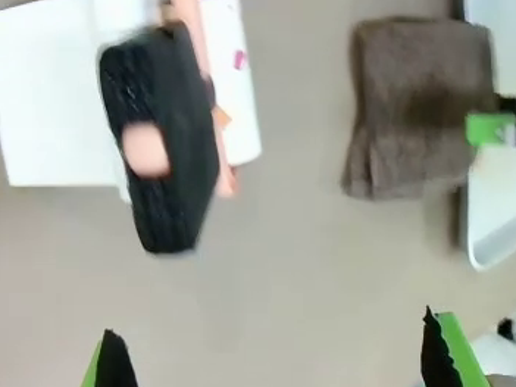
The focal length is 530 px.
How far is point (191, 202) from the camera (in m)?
0.199
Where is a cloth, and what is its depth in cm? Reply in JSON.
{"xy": [422, 72], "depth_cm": 40.6}
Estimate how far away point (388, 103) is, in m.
0.418
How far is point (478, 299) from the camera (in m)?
0.675
